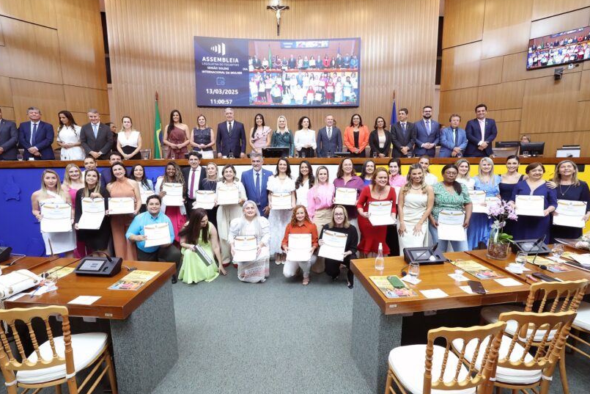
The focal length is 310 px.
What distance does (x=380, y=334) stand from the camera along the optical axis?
206 centimetres

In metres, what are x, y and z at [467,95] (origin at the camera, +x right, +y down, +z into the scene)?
(4.98, -2.92, 8.86)

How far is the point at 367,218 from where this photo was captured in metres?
3.81

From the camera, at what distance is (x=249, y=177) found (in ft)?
15.3

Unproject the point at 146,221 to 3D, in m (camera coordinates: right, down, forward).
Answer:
(-1.91, 0.32, 3.90)

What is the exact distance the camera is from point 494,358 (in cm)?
153

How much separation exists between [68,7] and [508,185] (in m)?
10.4

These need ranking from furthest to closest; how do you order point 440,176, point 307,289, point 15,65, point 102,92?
1. point 102,92
2. point 15,65
3. point 440,176
4. point 307,289

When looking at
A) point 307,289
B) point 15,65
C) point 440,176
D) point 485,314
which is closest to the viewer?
point 485,314

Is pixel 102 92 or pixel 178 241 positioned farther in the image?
pixel 102 92

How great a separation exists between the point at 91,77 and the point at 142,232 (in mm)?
6765

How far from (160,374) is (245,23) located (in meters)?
8.43

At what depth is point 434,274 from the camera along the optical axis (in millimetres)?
2402

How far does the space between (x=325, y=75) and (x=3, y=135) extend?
690 centimetres

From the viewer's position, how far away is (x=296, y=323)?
123 inches

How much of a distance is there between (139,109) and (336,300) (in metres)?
7.30

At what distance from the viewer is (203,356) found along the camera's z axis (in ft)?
8.66

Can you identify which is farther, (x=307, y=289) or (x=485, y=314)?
(x=307, y=289)

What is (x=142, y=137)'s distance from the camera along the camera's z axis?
8.29 m

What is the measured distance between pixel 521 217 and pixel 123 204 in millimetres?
4964

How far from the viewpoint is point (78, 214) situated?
3849 mm

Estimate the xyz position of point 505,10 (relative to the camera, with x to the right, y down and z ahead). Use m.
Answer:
(5.44, -4.81, 7.94)

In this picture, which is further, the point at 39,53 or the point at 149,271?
the point at 39,53
